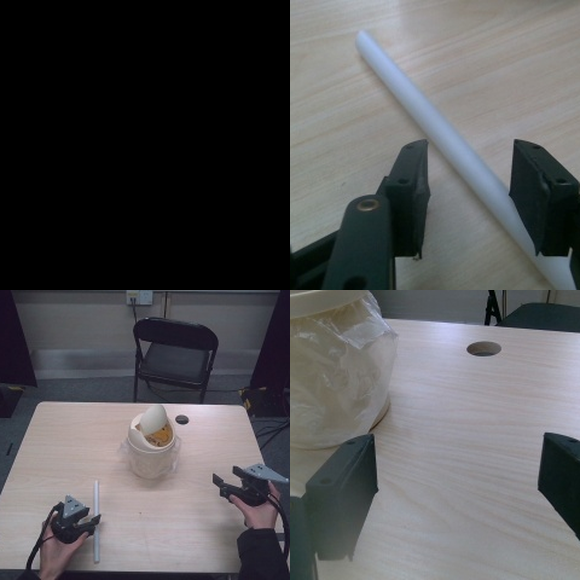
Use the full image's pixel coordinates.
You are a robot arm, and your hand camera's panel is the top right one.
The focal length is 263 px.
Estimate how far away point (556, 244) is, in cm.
7.6
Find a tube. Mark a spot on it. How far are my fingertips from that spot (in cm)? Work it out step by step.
Where the fingertips would meet: at (466, 162), depth ≈ 11.4 cm
Tube: at (430, 114), depth ≈ 13.8 cm
Ahead = object depth − fingertip depth = 13.8 − 11.4 = 2.4 cm
Right of the fingertips ≈ -1.7 cm
Down from the fingertips ≈ -2.4 cm
Distance = √(ahead² + right² + down²) = √(2.4² + (-1.7)² + (-2.4)²) = 3.8 cm
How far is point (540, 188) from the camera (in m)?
0.075
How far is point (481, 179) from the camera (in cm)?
12.2
